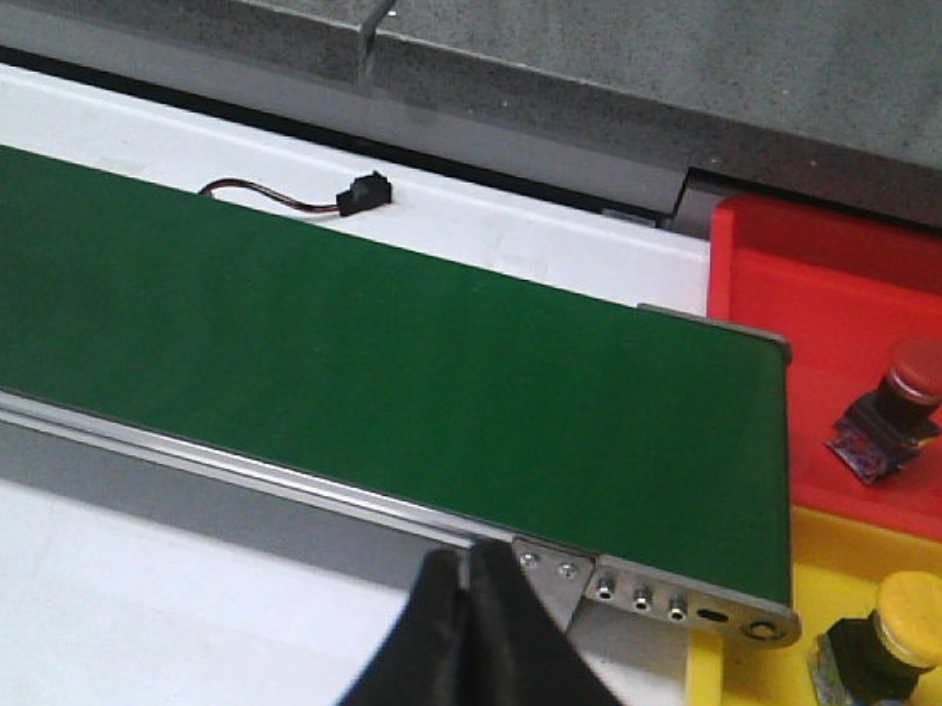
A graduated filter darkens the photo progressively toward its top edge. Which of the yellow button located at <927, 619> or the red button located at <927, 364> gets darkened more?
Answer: the red button
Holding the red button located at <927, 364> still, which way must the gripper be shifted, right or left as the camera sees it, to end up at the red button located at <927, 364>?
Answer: right
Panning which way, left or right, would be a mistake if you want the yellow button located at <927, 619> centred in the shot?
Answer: left
